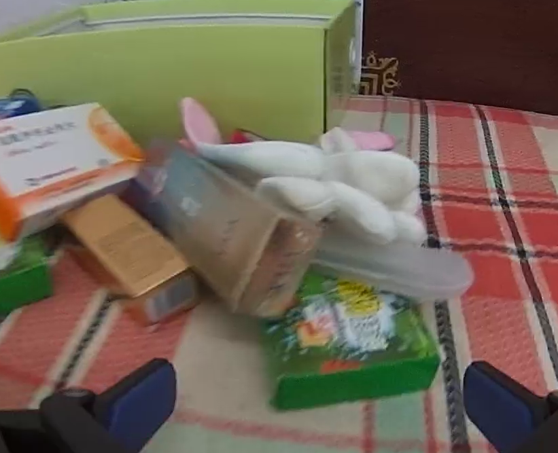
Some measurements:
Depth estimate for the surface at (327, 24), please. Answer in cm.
About 28.0 centimetres.

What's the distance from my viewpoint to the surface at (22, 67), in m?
About 0.325 metres.

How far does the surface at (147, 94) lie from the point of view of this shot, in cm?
About 31.5 centimetres.

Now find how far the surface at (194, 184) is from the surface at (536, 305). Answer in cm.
About 17.1 centimetres.

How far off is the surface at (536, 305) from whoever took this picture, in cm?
About 21.8 centimetres.

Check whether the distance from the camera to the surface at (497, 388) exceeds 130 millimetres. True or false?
False.

